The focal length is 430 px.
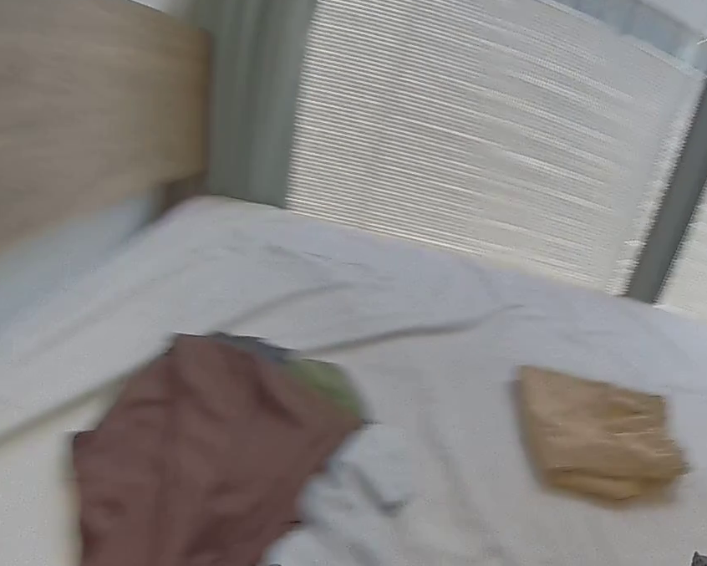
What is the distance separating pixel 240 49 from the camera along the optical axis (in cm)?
118.9

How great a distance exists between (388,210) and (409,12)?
2.037 ft

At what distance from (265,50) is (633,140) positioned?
3.953 ft

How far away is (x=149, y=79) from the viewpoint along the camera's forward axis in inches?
36.86

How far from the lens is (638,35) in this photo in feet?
3.762

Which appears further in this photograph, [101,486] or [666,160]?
[666,160]

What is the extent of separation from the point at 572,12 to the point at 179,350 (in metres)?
1.433

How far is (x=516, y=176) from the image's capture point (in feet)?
4.484

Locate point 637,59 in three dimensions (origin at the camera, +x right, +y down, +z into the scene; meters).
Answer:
(0.881, -0.792, 1.176)

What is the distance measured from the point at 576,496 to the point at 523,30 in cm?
133.6

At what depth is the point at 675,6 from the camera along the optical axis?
3.562 feet

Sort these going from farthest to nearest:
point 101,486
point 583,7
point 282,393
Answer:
point 583,7 → point 282,393 → point 101,486

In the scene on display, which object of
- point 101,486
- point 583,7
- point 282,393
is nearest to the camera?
point 101,486

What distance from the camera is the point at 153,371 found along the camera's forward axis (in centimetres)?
44.7

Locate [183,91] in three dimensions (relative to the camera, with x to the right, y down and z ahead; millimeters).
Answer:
(-449, -490, 1100)

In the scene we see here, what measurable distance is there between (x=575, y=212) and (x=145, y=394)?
4.626ft

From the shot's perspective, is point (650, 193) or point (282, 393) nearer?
point (282, 393)

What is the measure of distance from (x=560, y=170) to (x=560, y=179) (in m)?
0.029

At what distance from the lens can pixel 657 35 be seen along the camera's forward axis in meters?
1.136

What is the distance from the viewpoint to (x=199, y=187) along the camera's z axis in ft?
4.449

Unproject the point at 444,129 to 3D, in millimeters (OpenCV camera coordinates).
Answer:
(270, -496, 1347)

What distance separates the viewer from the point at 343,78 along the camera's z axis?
1.333 m
